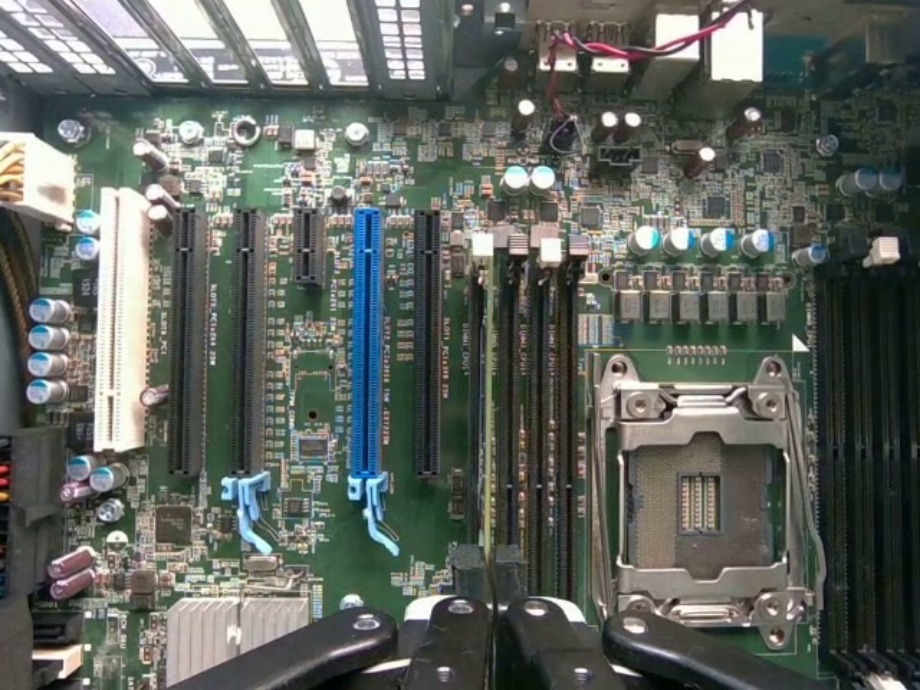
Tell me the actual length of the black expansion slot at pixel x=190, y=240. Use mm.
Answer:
90 millimeters
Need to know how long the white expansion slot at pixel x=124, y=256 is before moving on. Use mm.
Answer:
88 millimeters
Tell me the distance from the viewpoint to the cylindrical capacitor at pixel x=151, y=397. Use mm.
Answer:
187 millimeters
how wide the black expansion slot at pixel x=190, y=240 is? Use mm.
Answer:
12 millimeters
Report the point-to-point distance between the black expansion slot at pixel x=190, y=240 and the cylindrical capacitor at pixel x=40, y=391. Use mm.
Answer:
71 millimeters
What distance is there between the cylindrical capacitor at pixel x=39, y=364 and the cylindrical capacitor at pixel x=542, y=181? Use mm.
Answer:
182 millimeters
